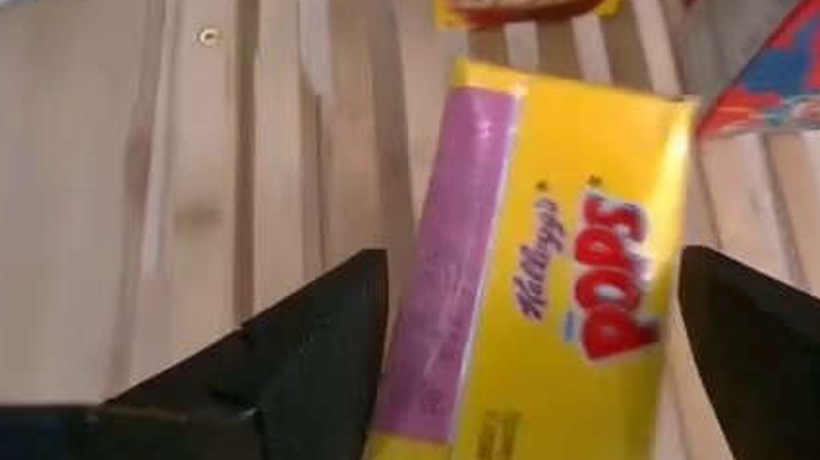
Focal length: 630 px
Query: How far is the yellow box located at <546, 281> from my fingertips? Use m. Roughly is fine.
Result: 0.01 metres
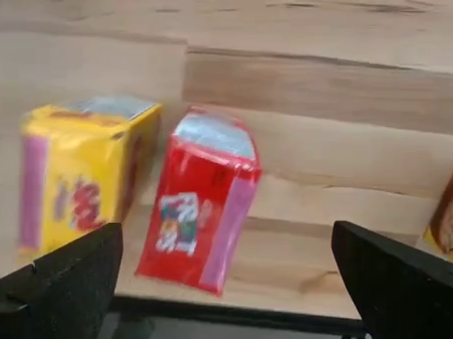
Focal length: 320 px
Query: How far is the red box located at <196, 201> from my fingertips? Use m. Roughly is fine.
Result: 0.03 metres
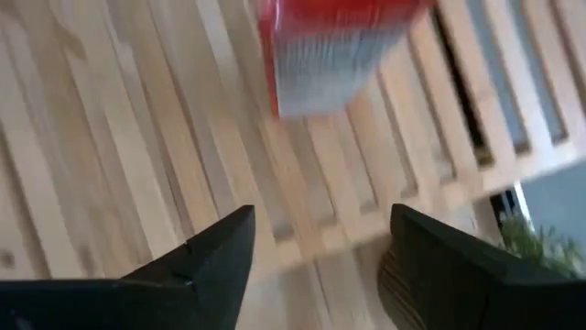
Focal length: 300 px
Query: How far is the slats located at <183, 165> from my fingertips? Use m. Roughly is fine.
Result: 0.10 metres
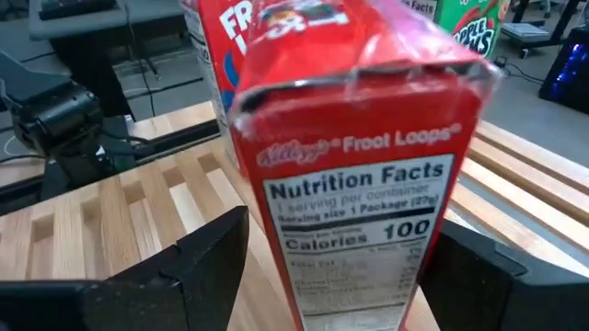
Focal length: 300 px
Query: How far is the red box located at <354, 175> from my fingertips? Use m. Roughly is fine.
Result: 0.06 metres
